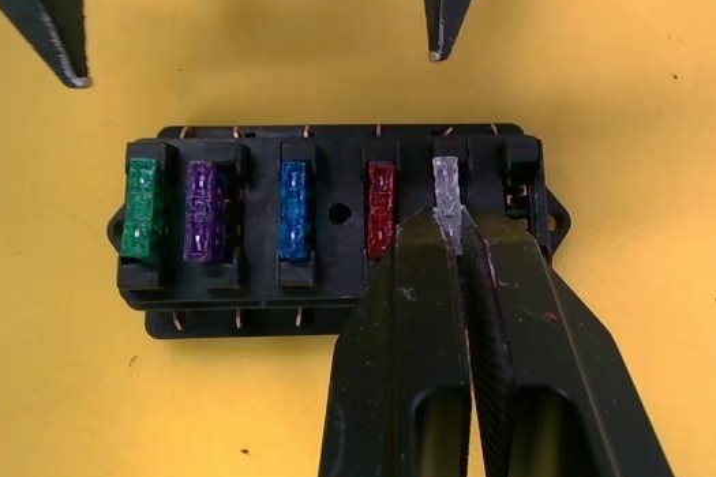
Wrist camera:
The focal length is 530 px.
<question>Camera directions only: what left/right, up/down and forward/back move takes the red fuse at 381,171 to the green fuse at 145,195? Answer in millimetres. No need to be exact. Use signs: + is right and down and forward.</question>
<answer>-50, +5, -6</answer>
<question>What horizontal direction, left or right, takes the blue-teal fuse at 292,171 to the green fuse at 145,195 in this picture?</question>
<answer>left</answer>
